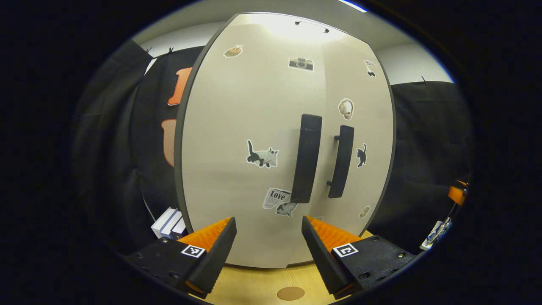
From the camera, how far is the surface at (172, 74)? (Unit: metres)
approx. 0.559 meters
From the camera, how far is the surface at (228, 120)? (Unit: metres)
approx. 0.189 meters
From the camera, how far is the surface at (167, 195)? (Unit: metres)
approx. 0.638 meters
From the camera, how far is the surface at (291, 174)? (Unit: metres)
approx. 0.214 meters
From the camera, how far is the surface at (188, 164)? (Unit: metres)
approx. 0.187 meters
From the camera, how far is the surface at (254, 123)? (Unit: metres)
approx. 0.196 meters
